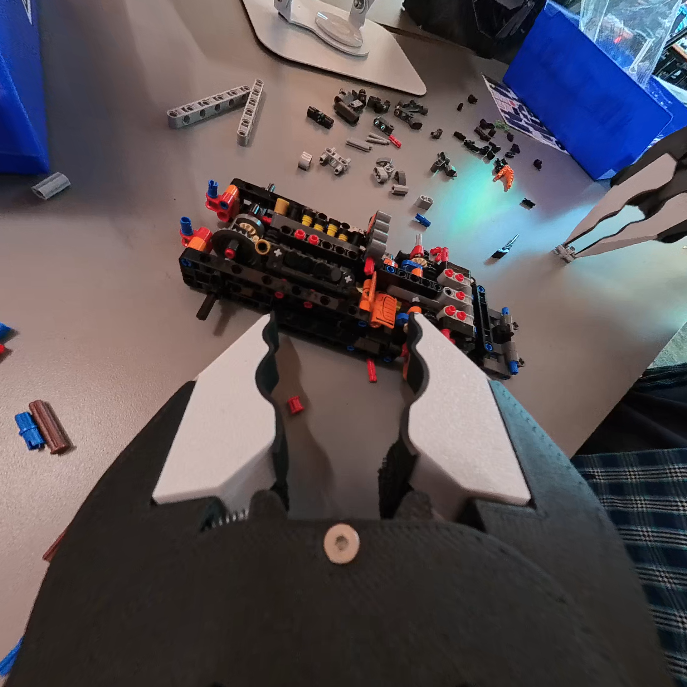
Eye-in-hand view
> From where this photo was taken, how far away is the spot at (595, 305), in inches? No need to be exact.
about 12 inches
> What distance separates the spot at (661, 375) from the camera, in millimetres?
about 277 millimetres
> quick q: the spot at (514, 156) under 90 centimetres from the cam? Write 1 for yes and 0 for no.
1
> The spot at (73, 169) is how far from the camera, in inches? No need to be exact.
about 7 inches
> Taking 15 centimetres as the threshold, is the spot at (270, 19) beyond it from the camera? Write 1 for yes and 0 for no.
1
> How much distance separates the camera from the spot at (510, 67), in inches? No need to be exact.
about 21 inches
